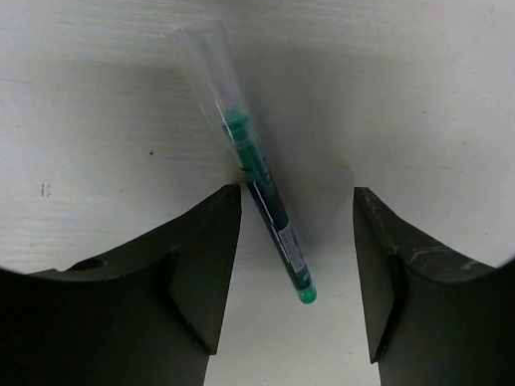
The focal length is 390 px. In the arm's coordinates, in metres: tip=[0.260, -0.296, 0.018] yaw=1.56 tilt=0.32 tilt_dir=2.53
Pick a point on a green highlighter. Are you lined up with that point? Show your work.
Green highlighter: at (202, 45)
Going straight down, the gripper lands at: (293, 186)
Error right in the image: about -0.026 m
Error up in the image: about 0.059 m
Image right, in the arm's axes = (cos(yaw), sin(yaw)) = (cos(1.56), sin(1.56)) = (0.011, 1.000)
Image up, in the arm's axes = (-sin(yaw), cos(yaw)) = (-1.000, 0.011)
Move = error right * image right + error up * image up = -0.026 * (0.011, 1.000) + 0.059 * (-1.000, 0.011) = (-0.059, -0.025) m
New position = tip + move = (0.260, -0.296) + (-0.059, -0.025) = (0.201, -0.321) m
Distance to move = sqrt((-0.059)^2 + (-0.025)^2) = 0.064 m
Lined up (within 0.02 m)? 0.064 >= 0.02, so no
